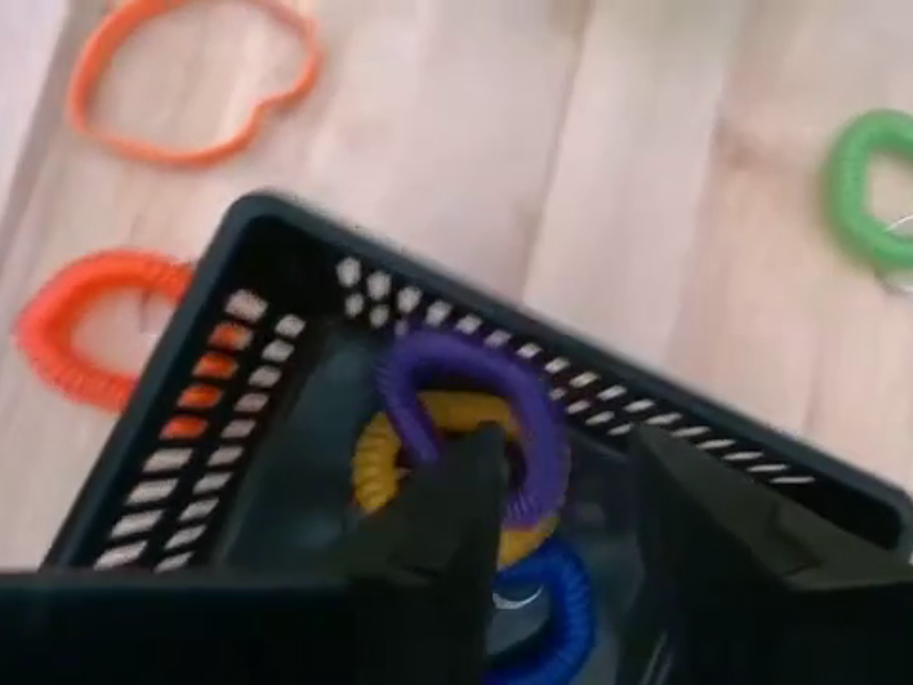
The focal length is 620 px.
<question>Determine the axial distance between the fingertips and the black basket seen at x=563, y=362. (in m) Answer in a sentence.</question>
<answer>Only counting the approach direction, the black basket seen at x=563, y=362 is forward of the fingertip plane by 0.027 meters.</answer>
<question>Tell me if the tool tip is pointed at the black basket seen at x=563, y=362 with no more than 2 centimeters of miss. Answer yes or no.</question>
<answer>yes</answer>
